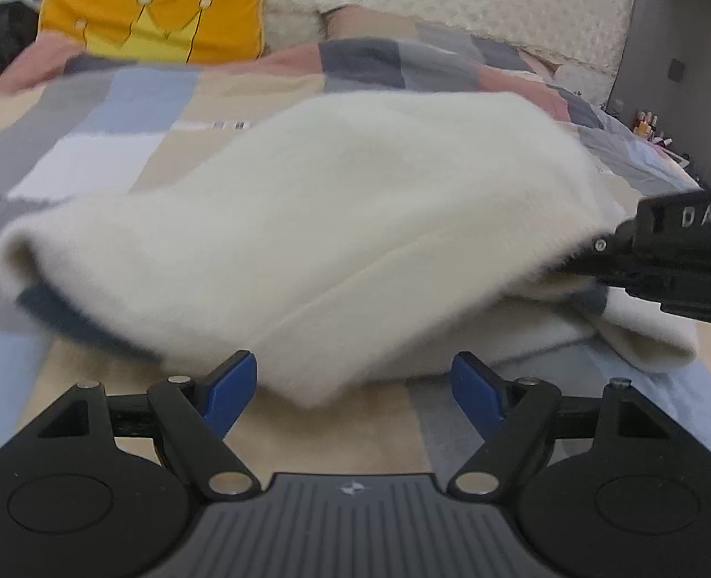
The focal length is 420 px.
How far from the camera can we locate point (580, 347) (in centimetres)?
29.2

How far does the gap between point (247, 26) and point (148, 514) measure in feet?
3.38

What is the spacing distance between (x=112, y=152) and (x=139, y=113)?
14.8cm

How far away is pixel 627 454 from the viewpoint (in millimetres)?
60

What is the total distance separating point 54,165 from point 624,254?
21.96 inches

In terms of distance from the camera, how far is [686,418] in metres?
0.24

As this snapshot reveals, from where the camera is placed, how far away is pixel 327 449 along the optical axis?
0.680 feet

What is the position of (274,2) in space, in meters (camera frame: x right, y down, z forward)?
(-0.213, -0.736, 0.887)

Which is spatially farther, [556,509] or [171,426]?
[171,426]

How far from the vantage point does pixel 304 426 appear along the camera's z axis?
0.708ft

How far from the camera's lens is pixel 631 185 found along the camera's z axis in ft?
2.11

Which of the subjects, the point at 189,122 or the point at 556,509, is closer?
the point at 556,509

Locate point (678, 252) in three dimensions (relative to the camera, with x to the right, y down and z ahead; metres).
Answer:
(0.100, -0.010, 0.101)

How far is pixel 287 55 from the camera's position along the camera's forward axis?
2.529 feet

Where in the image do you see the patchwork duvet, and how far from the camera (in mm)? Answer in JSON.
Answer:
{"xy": [94, 135], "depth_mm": 472}

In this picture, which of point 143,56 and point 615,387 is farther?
point 143,56

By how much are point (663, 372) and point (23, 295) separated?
441 mm

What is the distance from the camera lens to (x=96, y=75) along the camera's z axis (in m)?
0.61
